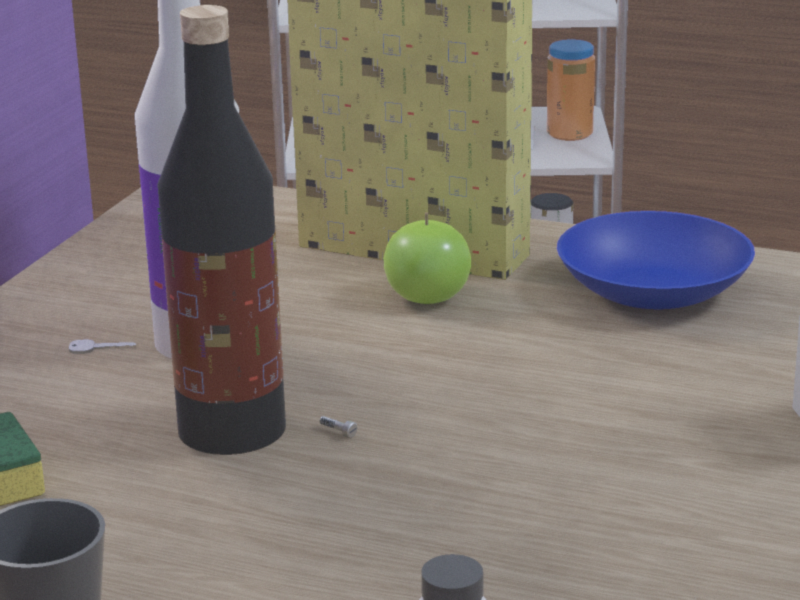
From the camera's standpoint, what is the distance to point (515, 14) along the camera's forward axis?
4.642 ft

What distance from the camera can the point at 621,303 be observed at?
142.4cm

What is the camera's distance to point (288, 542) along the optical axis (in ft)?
3.725

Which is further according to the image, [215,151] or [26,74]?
[26,74]

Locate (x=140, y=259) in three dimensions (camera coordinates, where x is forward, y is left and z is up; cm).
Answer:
(154.8, 22.2, 3.5)

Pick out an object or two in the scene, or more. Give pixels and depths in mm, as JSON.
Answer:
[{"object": "bowl", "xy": [655, 257], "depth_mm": 1509}, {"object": "key", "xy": [91, 346], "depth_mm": 1389}]

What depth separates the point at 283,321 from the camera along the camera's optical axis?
56.29 inches

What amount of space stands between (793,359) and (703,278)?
14.8 cm

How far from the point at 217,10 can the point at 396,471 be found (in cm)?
32.6

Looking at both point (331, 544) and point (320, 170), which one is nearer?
point (331, 544)

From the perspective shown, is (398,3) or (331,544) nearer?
(331,544)

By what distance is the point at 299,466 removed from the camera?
1.221 meters

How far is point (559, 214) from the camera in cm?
307.6

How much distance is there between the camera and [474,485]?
119.4 centimetres

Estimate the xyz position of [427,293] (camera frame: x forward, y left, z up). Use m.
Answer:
(1.426, -0.022, 0.005)

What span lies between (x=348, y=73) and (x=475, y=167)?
13.0cm

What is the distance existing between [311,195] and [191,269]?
36.8 centimetres

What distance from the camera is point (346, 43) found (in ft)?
4.811
